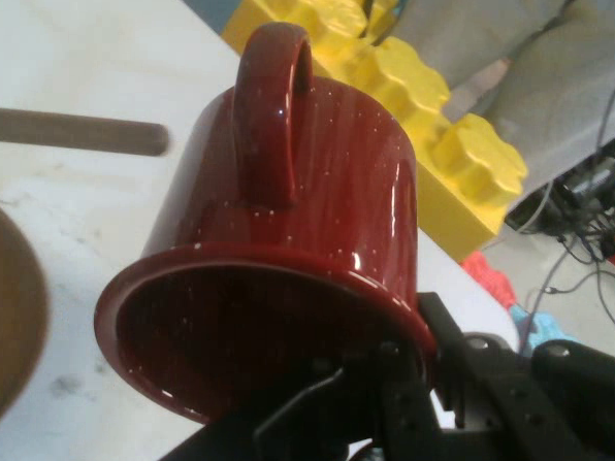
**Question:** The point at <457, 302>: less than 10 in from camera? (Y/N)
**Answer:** N

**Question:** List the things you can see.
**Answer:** A dark red mug, a yellow studded block, a brown rod, part of a brown round object, a black gripper, a white surface and some cables.

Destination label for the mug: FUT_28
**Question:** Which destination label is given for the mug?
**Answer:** FUT_28

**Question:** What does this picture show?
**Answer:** A shiny dark red mug is tipped with its open end toward the camera, next to a black gripper and above a white surface.

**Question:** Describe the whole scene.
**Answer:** A dark red mug with its handle facing up fills the middle of the view, with black gripper parts at the lower right. Behind it is a white surface with a yellow studded block along its edge, and a brown rod and part of a round brown object are on the left. Dark cables are visible in the background on the right.

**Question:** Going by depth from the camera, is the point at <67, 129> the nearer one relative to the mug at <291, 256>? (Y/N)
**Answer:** N

